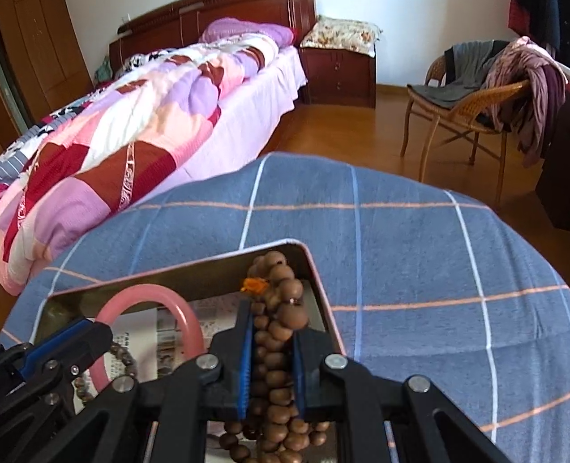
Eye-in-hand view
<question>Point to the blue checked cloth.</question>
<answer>(432, 257)</answer>
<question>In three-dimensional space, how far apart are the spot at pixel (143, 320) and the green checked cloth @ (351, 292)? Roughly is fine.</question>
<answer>Not in frame</answer>
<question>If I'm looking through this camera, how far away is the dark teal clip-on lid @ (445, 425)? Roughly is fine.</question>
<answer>Not in frame</answer>
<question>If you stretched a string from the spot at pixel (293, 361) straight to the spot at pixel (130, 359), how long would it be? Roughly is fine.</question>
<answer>133 millimeters</answer>
